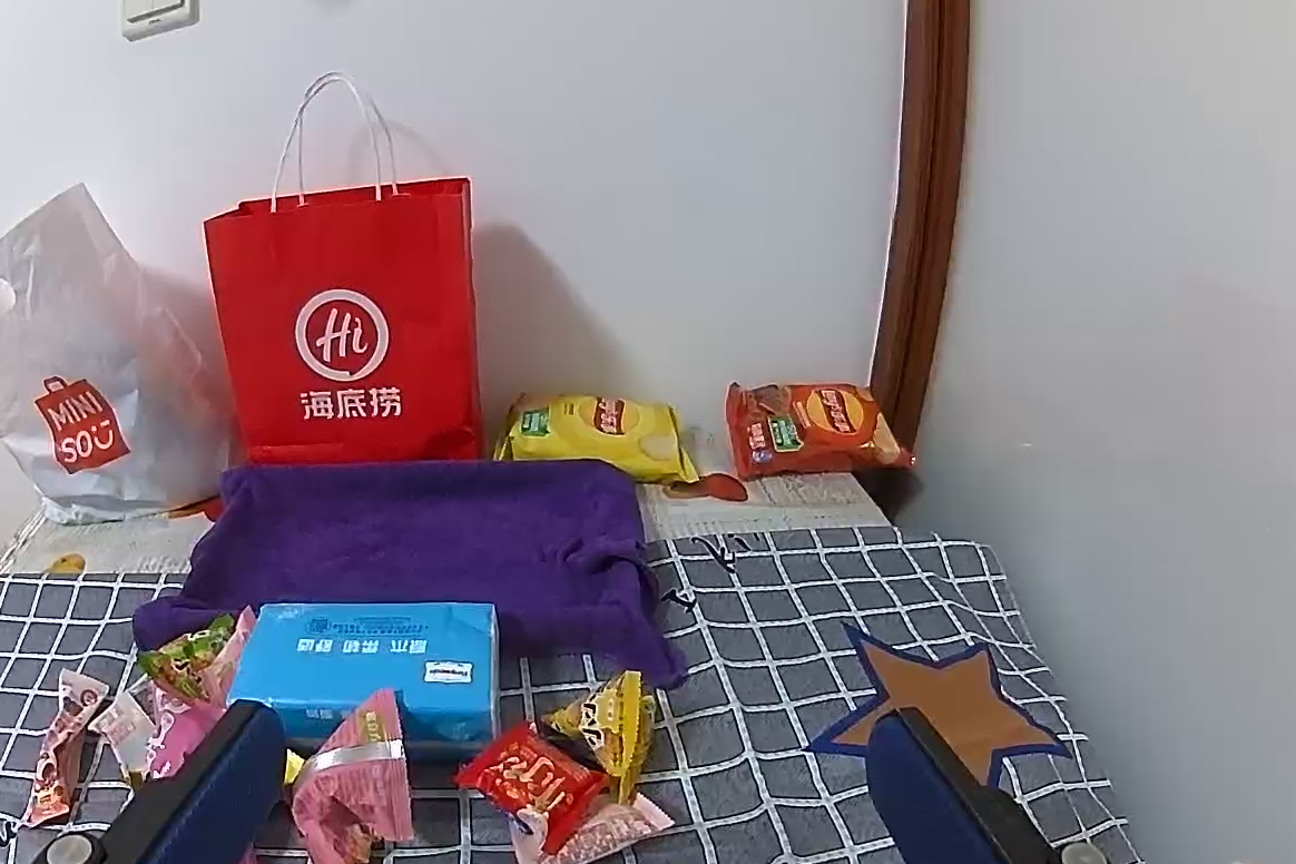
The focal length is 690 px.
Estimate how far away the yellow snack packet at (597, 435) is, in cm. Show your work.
Actual size ≈ 17.0 cm
Opposite edges: (507, 424), (683, 447)
Size in pixels = √((683 - 507)² + (447 - 424)²) = 177 px
Depth = focal length × actual size / size in pixels = 690 × 17.0 / 177 = 66.3 cm
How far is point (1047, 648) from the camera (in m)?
0.508
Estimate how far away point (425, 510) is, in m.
0.595
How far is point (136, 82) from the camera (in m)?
0.489
